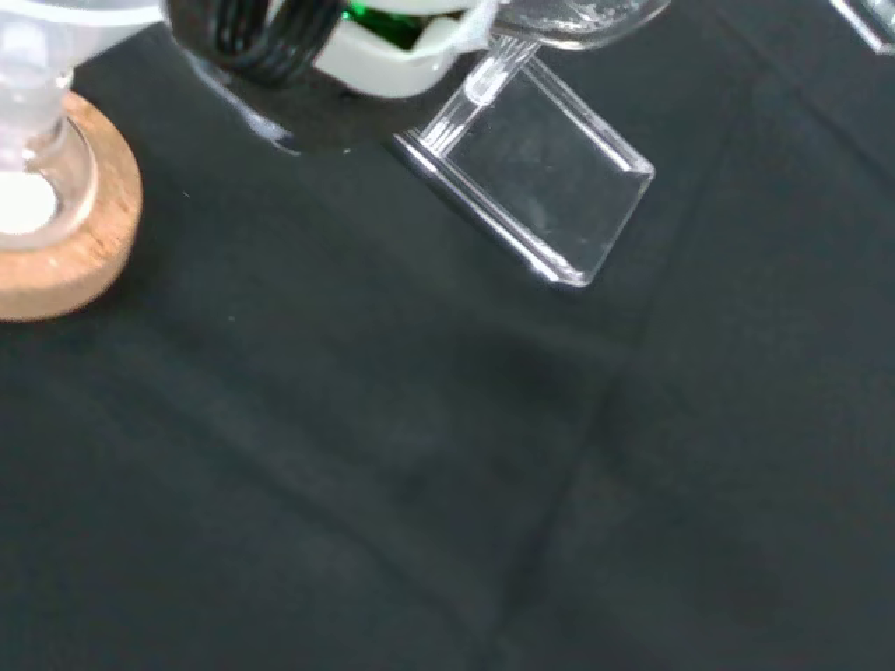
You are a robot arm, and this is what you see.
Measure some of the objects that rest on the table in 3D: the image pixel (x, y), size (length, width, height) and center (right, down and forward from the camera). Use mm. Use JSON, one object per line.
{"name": "clear acrylic stand", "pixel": [515, 147], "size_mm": [114, 100, 39], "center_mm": [52, -93, 410]}

